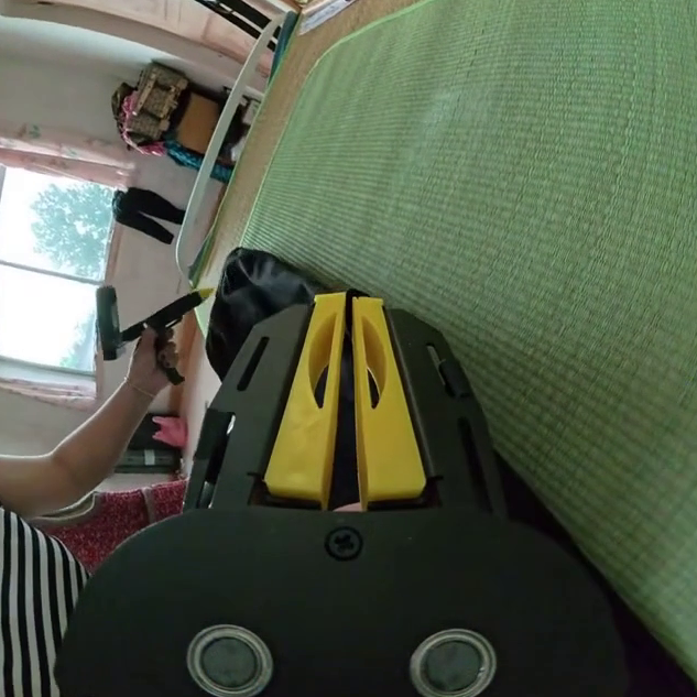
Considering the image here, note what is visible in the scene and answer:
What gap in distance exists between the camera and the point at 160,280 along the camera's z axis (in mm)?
3289

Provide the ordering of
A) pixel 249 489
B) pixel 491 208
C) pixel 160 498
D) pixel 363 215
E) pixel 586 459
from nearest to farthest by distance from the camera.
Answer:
pixel 249 489
pixel 586 459
pixel 491 208
pixel 363 215
pixel 160 498

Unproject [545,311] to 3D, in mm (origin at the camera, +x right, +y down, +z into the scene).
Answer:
(133, -22, 184)

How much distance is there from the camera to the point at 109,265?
288.9 cm

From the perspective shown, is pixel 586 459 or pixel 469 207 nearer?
pixel 586 459

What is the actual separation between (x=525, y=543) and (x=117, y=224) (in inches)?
157.79

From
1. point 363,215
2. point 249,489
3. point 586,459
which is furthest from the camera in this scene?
point 363,215

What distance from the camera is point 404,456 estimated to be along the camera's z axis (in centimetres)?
7.1

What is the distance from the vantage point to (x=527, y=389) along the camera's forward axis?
0.190 metres

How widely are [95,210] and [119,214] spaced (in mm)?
455

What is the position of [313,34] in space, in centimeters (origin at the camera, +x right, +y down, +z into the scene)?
(-9.3, -86.8, 57.8)

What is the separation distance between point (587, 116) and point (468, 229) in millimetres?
137

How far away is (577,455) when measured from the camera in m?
0.158

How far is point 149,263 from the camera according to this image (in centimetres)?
313.3

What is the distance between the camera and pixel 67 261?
2648mm

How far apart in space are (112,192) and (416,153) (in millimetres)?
3787

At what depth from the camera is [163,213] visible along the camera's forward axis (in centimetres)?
283.1

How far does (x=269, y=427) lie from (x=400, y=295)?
0.768 feet

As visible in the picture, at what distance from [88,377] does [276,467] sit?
4952 millimetres

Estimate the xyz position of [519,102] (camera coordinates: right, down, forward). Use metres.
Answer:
(0.152, -0.205, 0.189)

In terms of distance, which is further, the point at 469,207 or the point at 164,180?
the point at 164,180

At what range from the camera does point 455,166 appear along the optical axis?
0.244 metres

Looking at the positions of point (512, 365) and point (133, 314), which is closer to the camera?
point (512, 365)
